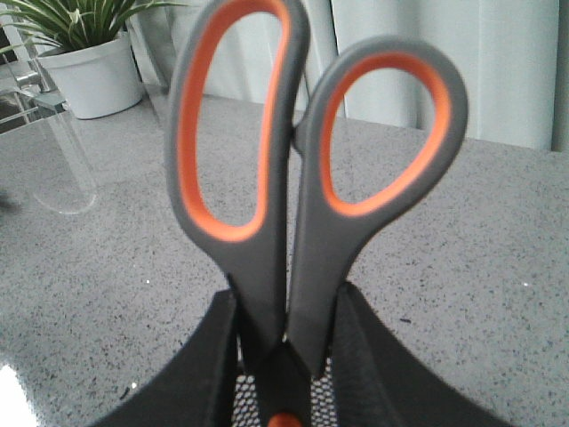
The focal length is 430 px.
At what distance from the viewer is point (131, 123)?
810 millimetres

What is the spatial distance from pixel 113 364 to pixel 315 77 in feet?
1.59

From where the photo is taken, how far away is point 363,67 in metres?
0.10

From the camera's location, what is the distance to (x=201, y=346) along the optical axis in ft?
0.28

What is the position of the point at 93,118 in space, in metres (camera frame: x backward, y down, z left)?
(-0.882, -0.172, 0.390)

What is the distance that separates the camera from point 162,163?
2.003 feet

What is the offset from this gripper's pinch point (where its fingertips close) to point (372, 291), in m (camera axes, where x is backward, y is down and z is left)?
(-0.201, 0.032, -0.061)

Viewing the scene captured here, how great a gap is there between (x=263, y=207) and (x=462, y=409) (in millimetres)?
58

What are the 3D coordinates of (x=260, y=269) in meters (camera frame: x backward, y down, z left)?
(-0.104, 0.015, 0.007)

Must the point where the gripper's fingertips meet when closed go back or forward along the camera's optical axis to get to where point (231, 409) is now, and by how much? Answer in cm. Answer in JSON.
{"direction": "back", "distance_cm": 2.5}

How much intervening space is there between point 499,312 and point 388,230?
0.385 feet

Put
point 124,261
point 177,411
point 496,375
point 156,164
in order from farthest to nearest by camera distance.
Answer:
1. point 156,164
2. point 124,261
3. point 496,375
4. point 177,411

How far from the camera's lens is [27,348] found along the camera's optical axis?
330 mm

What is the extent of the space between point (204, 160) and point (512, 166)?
0.37 meters

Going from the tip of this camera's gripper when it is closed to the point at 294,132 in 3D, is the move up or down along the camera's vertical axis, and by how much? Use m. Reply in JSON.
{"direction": "up", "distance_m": 0.049}

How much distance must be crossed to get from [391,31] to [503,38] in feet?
0.45

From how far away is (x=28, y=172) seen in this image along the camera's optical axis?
67.9 centimetres

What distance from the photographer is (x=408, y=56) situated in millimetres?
94

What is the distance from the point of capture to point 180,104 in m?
0.11

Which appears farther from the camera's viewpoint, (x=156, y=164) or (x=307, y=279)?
(x=156, y=164)

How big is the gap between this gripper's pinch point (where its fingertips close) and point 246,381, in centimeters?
2.1

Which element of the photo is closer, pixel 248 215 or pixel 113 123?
pixel 248 215

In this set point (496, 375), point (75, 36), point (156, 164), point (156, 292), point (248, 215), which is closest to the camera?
point (496, 375)

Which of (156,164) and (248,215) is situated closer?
(248,215)

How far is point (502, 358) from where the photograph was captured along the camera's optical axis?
0.827 ft

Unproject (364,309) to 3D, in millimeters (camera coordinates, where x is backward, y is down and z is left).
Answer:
(-99, 24, -17)
